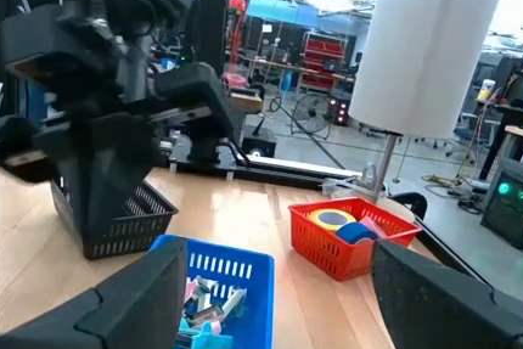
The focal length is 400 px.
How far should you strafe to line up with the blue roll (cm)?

11.5 cm to the right, approximately.

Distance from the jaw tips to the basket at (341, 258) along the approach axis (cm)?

It's 30.3 cm.

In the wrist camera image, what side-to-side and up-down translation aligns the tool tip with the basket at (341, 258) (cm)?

It needs 9.8 cm to the right and 17.7 cm down.

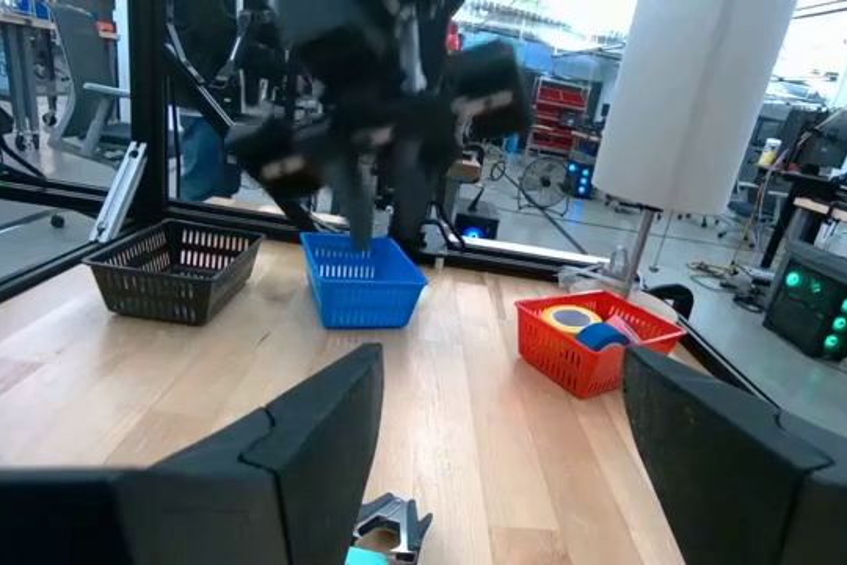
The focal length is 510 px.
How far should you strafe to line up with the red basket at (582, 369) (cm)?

9.7 cm to the right, approximately.

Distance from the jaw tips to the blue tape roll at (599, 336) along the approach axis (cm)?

It's 31.9 cm.

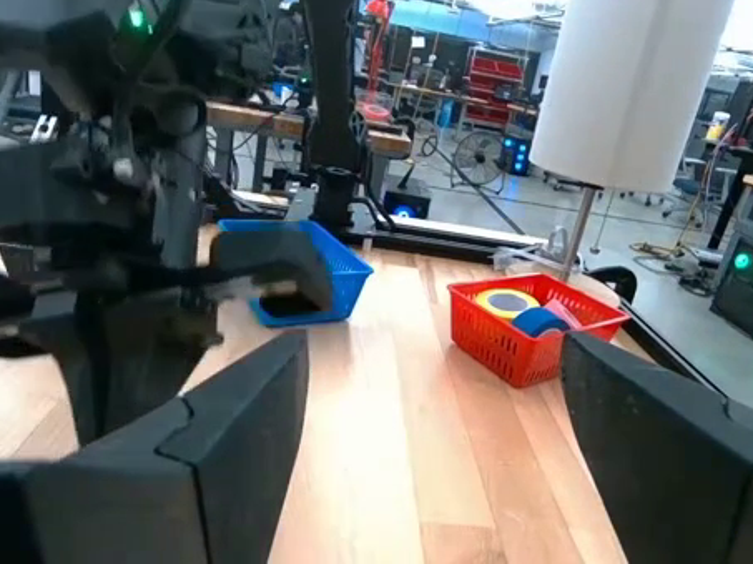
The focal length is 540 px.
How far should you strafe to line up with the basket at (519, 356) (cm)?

9.8 cm to the right, approximately.

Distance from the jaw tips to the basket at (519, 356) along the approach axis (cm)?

It's 30.3 cm.

